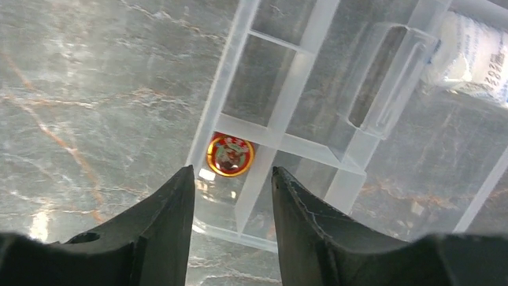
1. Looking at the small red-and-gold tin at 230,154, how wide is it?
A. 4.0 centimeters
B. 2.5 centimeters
B
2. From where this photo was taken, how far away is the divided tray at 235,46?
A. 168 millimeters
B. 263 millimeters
A
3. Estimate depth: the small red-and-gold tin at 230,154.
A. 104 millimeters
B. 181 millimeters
B
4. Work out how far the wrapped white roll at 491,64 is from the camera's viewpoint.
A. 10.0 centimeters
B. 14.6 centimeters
B
